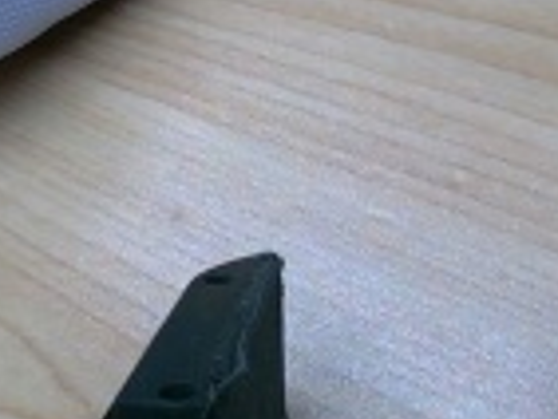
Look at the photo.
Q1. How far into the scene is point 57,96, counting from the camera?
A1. ~14.5 cm.

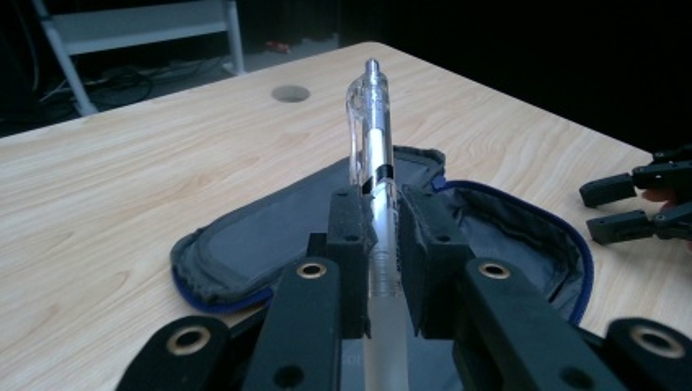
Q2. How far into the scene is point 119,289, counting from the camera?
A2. ~23.7 cm.

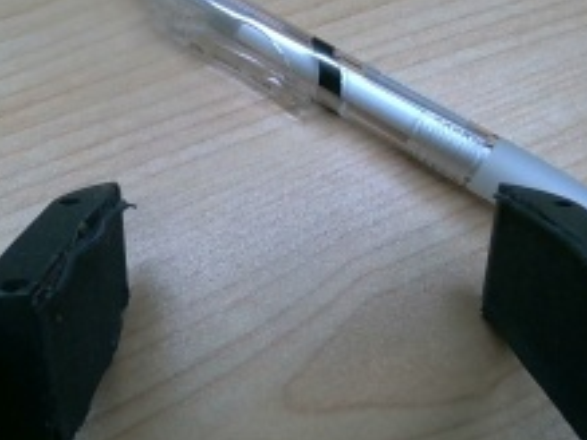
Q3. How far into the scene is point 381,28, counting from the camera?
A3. ~14.0 cm.

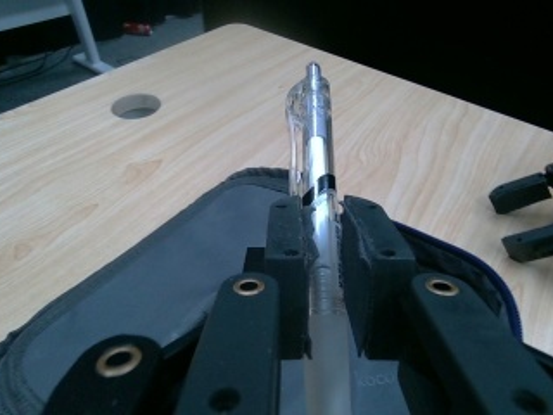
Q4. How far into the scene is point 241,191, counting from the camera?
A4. ~27.1 cm.

